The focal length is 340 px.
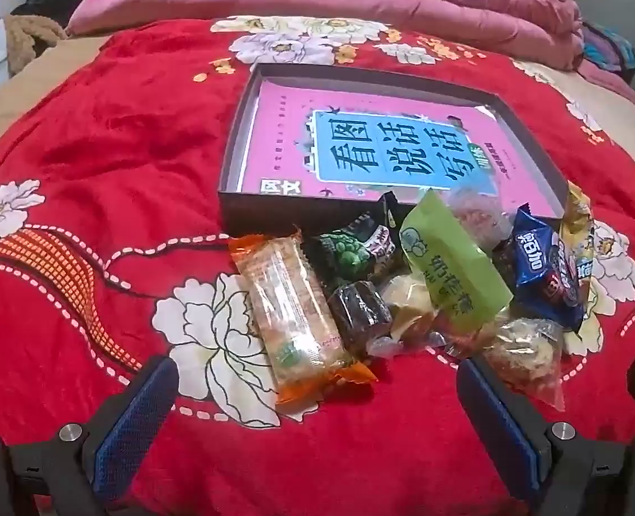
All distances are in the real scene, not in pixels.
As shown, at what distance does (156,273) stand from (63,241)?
91 millimetres

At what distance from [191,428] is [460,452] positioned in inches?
5.32

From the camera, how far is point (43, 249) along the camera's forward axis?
0.190m

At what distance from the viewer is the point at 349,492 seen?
134mm

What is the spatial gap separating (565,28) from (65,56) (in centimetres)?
135.3

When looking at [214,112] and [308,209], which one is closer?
[308,209]

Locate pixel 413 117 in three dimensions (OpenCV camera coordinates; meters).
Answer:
(0.105, -0.154, 0.346)

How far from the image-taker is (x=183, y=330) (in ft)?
0.551

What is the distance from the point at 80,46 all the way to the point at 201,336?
0.729 metres

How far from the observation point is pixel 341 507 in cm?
12.9

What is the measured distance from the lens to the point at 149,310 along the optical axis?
0.168 m

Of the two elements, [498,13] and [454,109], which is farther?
[498,13]

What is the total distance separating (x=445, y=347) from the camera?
187 millimetres

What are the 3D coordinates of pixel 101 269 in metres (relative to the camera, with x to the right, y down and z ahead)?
(-0.136, 0.007, 0.187)

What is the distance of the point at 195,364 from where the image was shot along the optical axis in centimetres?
15.8

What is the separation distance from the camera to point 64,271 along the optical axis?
188 mm

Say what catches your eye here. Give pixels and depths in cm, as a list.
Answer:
- red flowered blanket (76, 168): 26.1 cm
- orange cracker pack (297, 318): 17.0 cm
- shallow dark box (238, 145): 26.6 cm
- light green pack (450, 268): 17.5 cm

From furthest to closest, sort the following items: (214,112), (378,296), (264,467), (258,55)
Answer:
1. (258,55)
2. (214,112)
3. (378,296)
4. (264,467)
